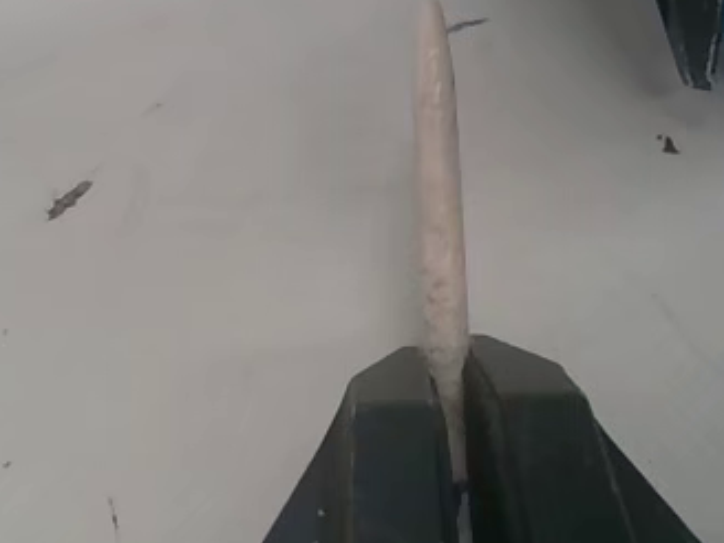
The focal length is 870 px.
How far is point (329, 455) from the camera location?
76 millimetres

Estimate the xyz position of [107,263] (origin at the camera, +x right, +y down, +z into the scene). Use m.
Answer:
(-0.035, -0.001, 0.118)

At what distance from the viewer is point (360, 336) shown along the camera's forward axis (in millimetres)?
105

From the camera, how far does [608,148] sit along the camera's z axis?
0.116 meters

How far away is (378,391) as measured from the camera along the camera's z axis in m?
0.080

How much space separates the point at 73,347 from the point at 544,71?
7.5 cm

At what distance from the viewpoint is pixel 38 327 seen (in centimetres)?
11.4

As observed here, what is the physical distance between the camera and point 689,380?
99 mm

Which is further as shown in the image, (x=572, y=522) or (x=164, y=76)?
(x=164, y=76)

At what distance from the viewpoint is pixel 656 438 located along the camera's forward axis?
0.315 feet

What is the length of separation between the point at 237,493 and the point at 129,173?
0.052 m

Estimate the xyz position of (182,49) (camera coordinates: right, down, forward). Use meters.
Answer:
(-0.028, -0.035, 0.137)

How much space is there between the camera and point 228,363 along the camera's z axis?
0.107 metres

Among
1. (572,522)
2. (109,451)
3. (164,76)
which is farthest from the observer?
(164,76)

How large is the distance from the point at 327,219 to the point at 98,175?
3.6cm

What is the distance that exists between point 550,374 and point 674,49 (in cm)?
4.8

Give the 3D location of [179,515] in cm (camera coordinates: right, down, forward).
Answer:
(-2.1, 2.8, 9.9)

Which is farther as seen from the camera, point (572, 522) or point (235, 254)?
point (235, 254)

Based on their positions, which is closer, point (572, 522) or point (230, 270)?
point (572, 522)

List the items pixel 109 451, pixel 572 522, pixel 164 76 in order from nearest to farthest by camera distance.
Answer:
pixel 572 522, pixel 109 451, pixel 164 76

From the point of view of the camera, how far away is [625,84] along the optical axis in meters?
0.121

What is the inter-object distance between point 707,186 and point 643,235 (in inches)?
0.45

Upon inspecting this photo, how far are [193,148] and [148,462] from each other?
0.047 metres
